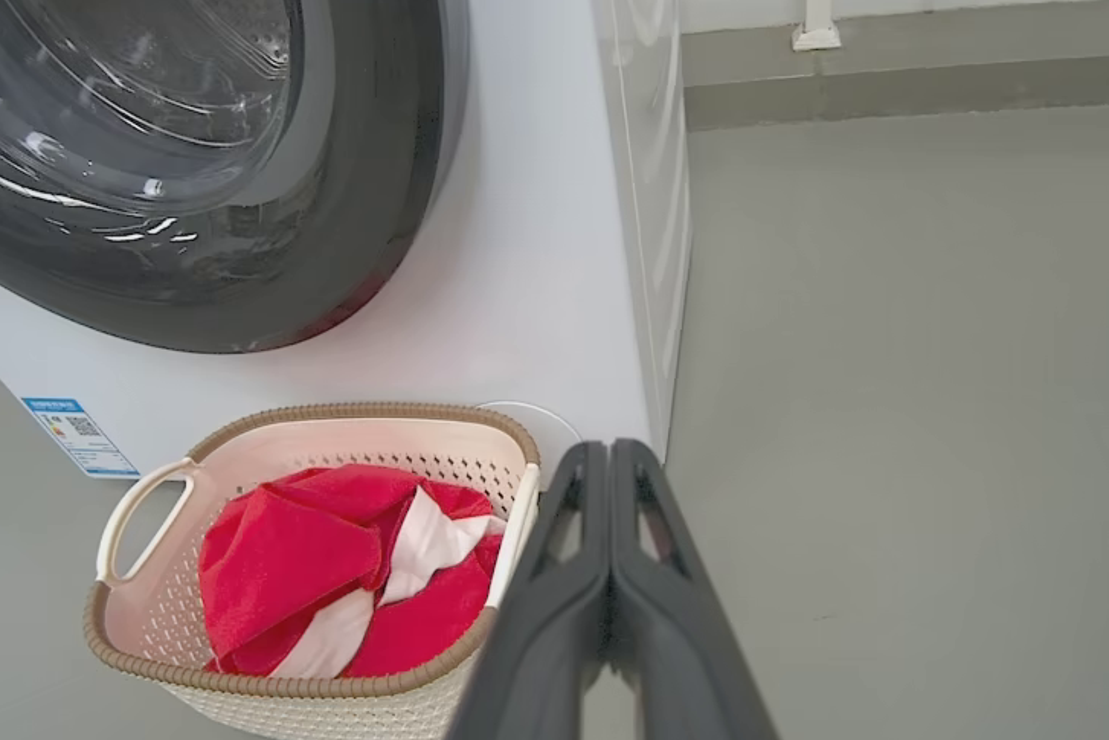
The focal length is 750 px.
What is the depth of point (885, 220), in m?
0.89
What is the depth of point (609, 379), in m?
0.53
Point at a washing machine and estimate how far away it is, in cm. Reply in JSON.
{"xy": [214, 54], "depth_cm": 46.7}
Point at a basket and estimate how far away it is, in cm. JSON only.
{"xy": [466, 446], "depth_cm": 56.1}
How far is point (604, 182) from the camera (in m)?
0.43
